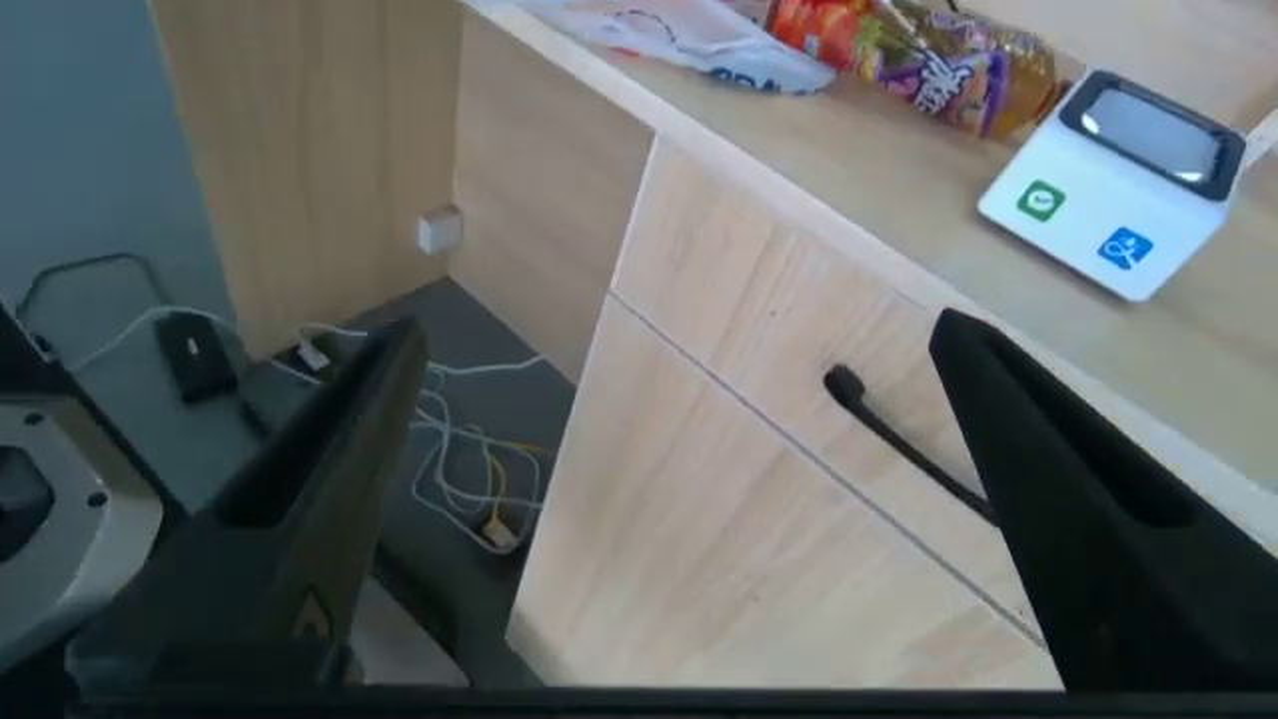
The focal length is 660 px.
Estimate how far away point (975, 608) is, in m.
0.419
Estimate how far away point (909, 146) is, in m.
0.425
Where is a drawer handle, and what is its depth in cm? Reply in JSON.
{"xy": [845, 386], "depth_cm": 38.0}
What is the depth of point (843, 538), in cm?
47.0
